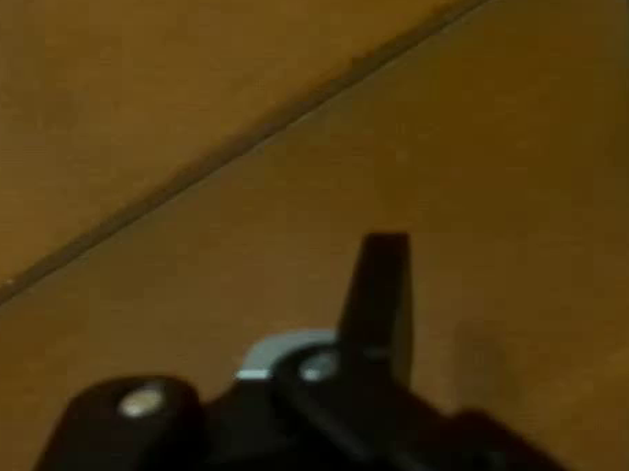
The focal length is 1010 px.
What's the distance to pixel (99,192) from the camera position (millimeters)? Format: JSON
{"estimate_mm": 198}
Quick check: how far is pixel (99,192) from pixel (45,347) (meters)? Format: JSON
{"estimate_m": 0.035}
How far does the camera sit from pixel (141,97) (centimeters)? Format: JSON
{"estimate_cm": 19.0}
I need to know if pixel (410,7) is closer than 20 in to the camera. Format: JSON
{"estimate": true}
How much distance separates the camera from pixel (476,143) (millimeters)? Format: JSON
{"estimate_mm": 188}
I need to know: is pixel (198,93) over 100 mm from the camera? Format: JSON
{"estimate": true}
